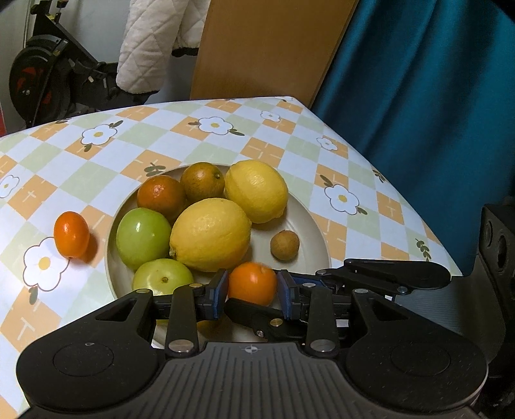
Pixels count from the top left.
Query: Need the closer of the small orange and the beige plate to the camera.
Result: small orange
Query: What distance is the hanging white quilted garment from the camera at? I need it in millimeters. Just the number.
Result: 494
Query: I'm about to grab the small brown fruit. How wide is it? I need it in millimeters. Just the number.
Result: 27
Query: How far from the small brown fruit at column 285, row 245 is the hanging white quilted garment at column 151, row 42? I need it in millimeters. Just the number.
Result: 660
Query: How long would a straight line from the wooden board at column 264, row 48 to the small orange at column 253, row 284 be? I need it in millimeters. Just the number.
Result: 529
